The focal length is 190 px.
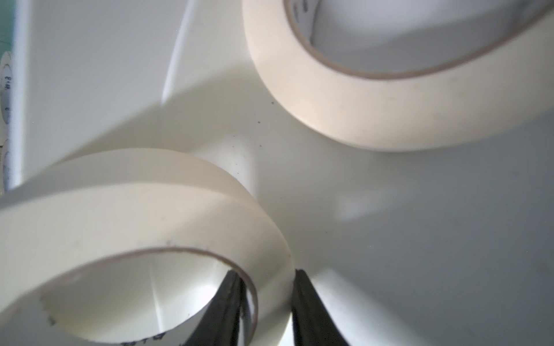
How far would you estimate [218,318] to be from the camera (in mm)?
70

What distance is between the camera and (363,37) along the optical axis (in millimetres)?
91

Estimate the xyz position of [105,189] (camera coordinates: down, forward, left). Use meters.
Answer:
(0.005, 0.054, 0.046)

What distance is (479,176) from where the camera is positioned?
3.12 inches

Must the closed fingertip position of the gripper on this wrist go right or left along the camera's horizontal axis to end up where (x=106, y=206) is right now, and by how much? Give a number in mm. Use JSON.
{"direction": "left", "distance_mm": 47}

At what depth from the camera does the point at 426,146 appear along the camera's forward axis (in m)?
0.061

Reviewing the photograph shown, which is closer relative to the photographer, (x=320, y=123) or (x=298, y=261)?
(x=320, y=123)

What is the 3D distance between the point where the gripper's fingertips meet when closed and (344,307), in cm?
4.8

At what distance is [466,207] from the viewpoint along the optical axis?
8.2cm

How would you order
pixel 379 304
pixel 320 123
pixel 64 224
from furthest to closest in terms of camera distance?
pixel 379 304 > pixel 320 123 > pixel 64 224

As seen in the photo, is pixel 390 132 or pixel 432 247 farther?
pixel 432 247

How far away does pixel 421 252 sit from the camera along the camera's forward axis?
0.091 meters

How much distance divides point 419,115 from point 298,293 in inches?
2.95

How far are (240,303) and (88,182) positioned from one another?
0.070 meters

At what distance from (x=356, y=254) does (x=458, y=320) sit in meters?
0.046

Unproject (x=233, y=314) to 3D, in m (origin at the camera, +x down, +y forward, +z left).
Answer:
(0.053, 0.076, 0.014)

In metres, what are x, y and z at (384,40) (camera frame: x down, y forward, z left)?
(-0.055, 0.087, -0.052)

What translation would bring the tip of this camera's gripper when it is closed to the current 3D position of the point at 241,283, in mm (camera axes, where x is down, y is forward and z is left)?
(-5, -12, 13)

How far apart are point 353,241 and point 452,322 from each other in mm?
49

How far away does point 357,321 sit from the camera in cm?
10.5

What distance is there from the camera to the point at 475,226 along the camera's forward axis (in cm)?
8.1

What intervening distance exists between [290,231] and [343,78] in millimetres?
86

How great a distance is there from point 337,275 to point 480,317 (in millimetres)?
58

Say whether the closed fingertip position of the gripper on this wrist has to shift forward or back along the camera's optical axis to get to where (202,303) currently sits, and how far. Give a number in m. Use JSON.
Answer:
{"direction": "forward", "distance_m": 0.032}

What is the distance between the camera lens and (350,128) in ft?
0.233

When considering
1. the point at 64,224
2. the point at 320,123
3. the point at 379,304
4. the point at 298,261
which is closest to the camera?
the point at 64,224
